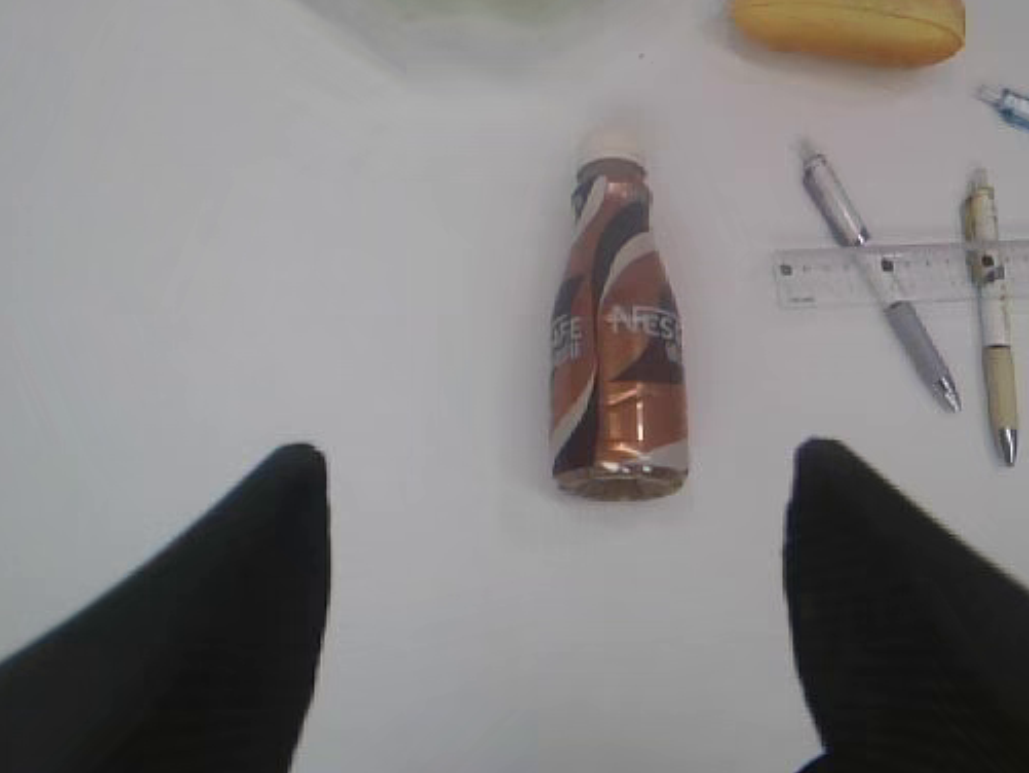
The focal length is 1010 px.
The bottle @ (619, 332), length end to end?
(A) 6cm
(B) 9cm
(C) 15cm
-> C
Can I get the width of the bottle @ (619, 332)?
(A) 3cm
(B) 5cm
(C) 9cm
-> B
